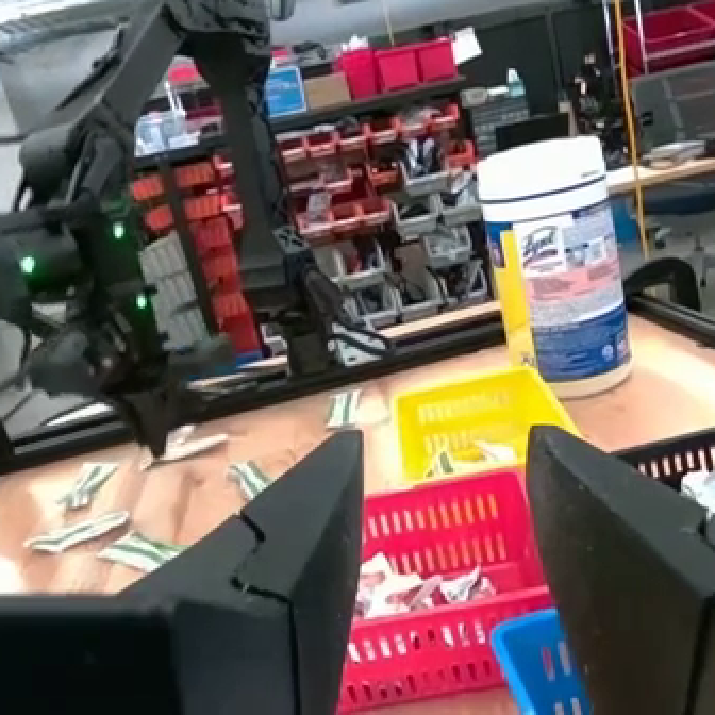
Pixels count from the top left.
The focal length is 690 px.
- the small yellow plastic tray located at (484, 407) offset from the fingertips along pointing direction: 38.1 centimeters
- side offset from the jaws to the small yellow plastic tray located at (484, 407): 7.2 centimeters right
